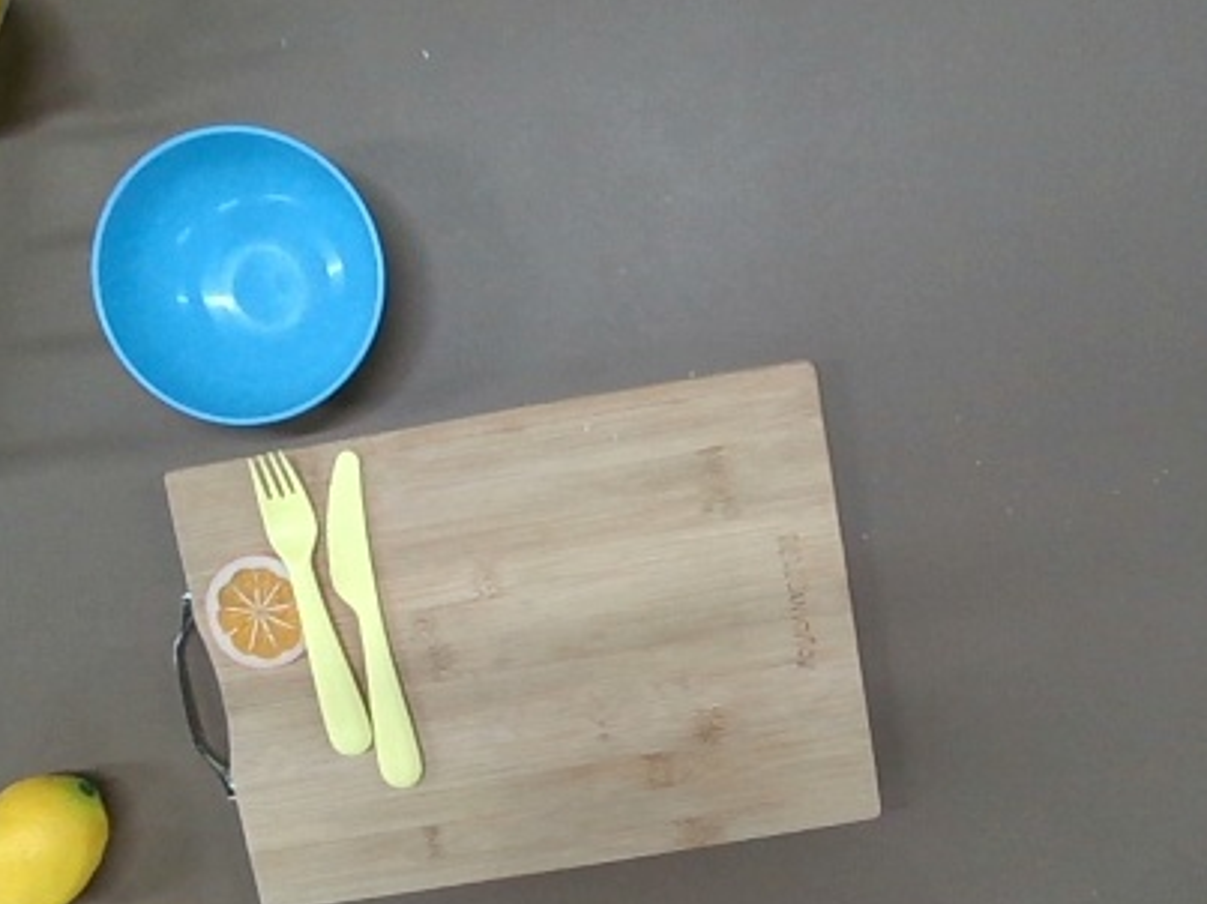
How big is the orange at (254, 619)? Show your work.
Physical size ≈ 5.5 cm
Edge pixels: (254, 558), (254, 666)
Apparent size = 666 - 558 = 108 px
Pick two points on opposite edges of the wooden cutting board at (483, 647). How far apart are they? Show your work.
Physical size ≈ 32.1 cm
Edge pixels: (221, 690), (845, 589)
Apparent size = √((845 - 221)² + (690 - 589)²) = 632 px
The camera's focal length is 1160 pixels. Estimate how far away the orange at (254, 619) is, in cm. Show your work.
Distance from the camera = focal length × physical size / apparent size = 1160 × 5.5 / 108 = 59.1 cm
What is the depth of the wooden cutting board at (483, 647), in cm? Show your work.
Distance from the camera = focal length × physical size / apparent size = 1160 × 32.1 / 632 = 58.9 cm
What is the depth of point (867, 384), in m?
0.585
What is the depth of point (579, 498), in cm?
57.9
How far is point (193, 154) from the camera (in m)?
0.530
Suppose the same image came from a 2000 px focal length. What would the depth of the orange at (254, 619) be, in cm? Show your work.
Distance from the camera = focal length × physical size / apparent size = 2000 × 5.5 / 108 = 101.9 cm
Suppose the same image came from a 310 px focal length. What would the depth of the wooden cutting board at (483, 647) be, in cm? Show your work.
Distance from the camera = focal length × physical size / apparent size = 310 × 32.1 / 632 = 15.7 cm
